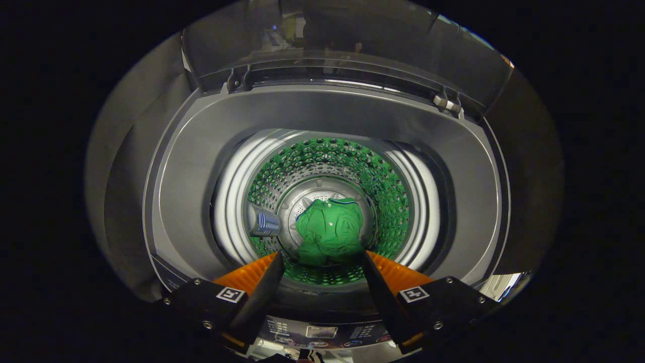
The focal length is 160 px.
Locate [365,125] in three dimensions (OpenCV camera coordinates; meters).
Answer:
(0.041, -0.075, 0.159)

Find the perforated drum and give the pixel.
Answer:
(322,161)

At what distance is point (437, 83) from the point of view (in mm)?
106

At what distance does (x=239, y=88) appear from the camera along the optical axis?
0.129 metres

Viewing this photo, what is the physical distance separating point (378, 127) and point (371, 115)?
20 millimetres

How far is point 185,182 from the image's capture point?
0.442 ft

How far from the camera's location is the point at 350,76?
0.416 feet

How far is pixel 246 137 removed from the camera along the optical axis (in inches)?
7.27

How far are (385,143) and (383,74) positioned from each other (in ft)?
0.320

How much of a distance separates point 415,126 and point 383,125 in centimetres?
3.5

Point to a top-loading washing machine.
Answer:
(202, 166)

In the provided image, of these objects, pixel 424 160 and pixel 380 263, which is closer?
pixel 380 263

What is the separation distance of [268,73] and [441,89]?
185mm

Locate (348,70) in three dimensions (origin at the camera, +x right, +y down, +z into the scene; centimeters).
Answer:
(2.1, -13.1, 12.0)

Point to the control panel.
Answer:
[322,336]

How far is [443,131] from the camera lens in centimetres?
13.6

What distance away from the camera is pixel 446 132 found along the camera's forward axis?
13.6 centimetres

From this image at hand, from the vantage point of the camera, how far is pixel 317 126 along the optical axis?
0.553 feet

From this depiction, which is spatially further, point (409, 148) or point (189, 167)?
point (409, 148)

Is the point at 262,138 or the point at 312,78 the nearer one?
the point at 312,78

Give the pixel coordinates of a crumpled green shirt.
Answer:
(330, 231)
